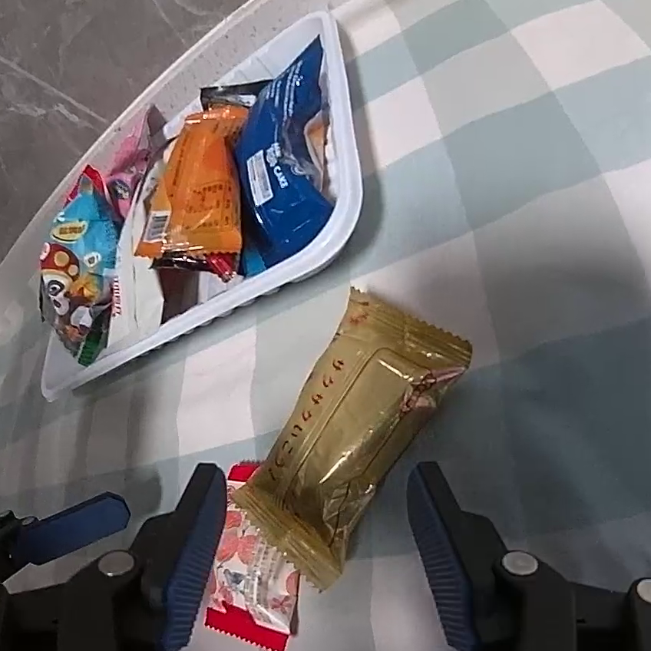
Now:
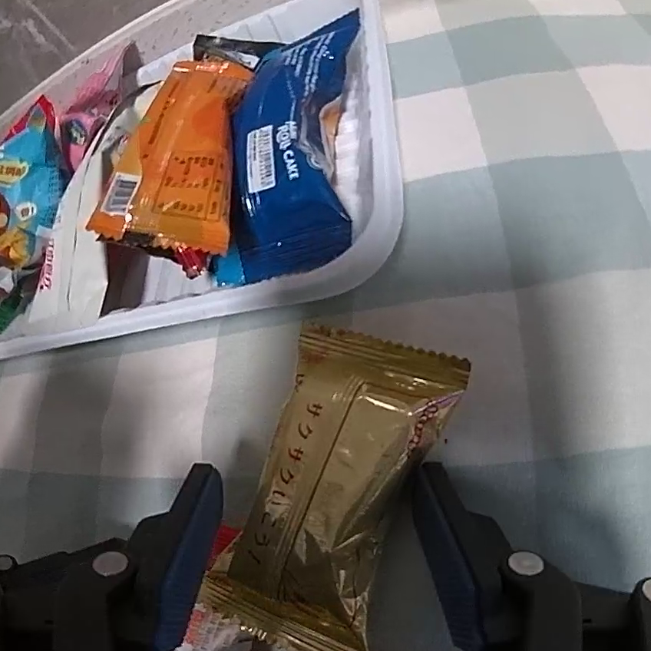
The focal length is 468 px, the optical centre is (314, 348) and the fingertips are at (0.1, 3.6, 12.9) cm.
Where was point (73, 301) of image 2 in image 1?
[139, 319]
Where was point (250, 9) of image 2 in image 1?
[240, 56]
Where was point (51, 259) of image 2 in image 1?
[117, 291]
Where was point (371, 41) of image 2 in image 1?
[331, 60]
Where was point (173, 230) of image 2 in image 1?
[198, 243]
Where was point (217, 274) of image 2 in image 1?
[246, 274]
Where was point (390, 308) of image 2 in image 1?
[381, 270]
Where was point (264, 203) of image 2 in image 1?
[269, 211]
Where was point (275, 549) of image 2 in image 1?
[286, 471]
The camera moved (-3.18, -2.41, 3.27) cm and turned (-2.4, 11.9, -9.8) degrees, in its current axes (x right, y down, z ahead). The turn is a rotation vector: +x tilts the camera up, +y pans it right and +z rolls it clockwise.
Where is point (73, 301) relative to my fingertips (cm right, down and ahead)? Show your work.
In image 1: (139, 319)
Lens distortion: significant, but it mostly cancels in the depth
Corrected for the turn = (139, 319) rotated by (2.4, -11.9, 9.8) degrees = (27, 253)
Shift in y = 253 - 301 = -48 px
Pixels from centre = 253 - 348 = -95 px
Depth = (focal length * move down - pixels from centre * move ahead) / shift = (468 * (-2.41) - (-95) * 3.27) / (-48) = (-1127.88 - (-310.65)) / (-48) = -817.23 / (-48) = 17.0 cm
Right of the camera: about -9.7 cm
Down from the camera: about -1.9 cm
Offset = (right, down, depth) - fingertips = (-9.7, -1.9, 17.0) - (0.1, 3.6, 12.9) = (-9.8, -5.5, 4.1) cm
Would the fingertips close on that exact spot? no
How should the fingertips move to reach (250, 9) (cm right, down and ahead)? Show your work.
In image 1: (240, 56)
Lens distortion: too large to triangulate
Depth: about 22.2 cm
Right of the camera: about -3.8 cm
Down from the camera: about -20.1 cm
Offset = (right, down, depth) - fingertips = (-3.8, -20.1, 22.2) - (0.1, 3.6, 12.9) = (-3.9, -23.7, 9.3) cm
Would the fingertips close on that exact spot? no
